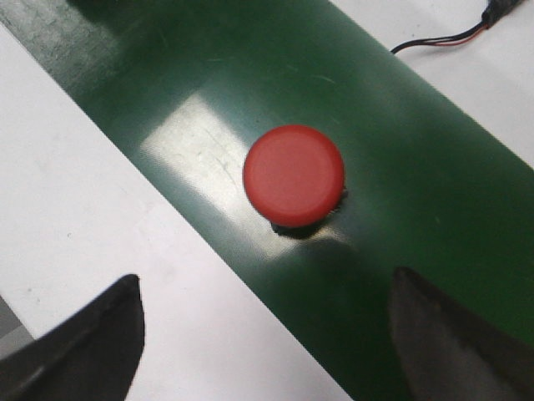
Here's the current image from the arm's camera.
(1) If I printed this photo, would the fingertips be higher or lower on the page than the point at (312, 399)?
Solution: Higher.
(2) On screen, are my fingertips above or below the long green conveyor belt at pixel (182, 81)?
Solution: Below.
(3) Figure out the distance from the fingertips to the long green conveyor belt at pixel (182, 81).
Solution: 167 mm.
